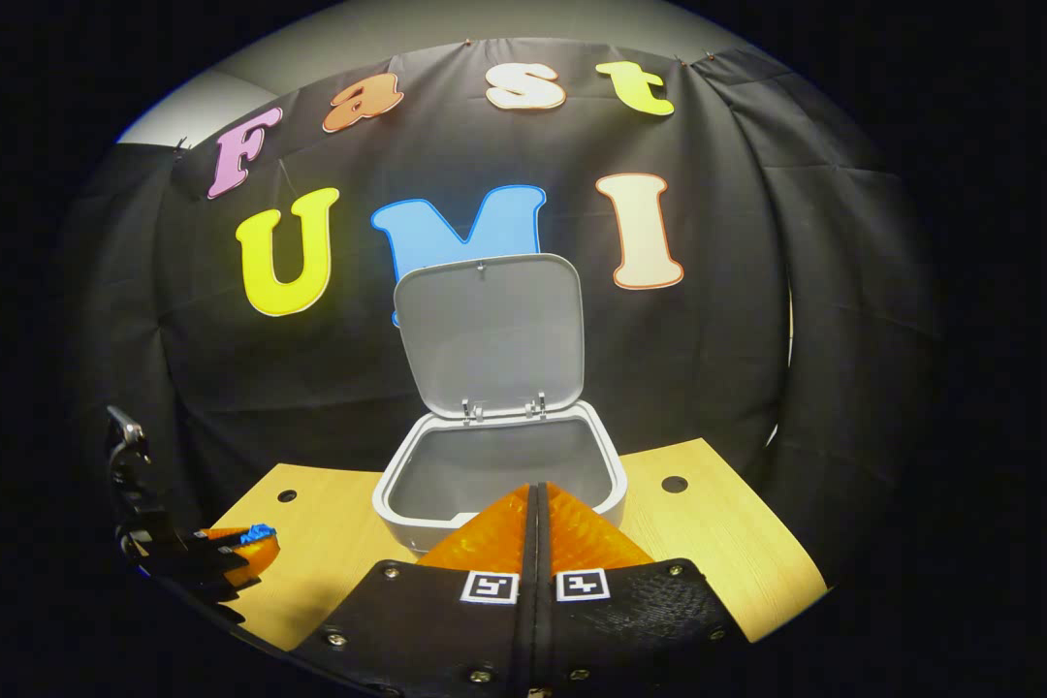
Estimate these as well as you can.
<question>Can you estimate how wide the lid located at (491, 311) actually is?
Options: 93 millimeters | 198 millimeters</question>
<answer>198 millimeters</answer>
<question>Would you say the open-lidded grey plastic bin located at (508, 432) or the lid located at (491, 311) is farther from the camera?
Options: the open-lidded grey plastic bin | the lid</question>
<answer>the open-lidded grey plastic bin</answer>
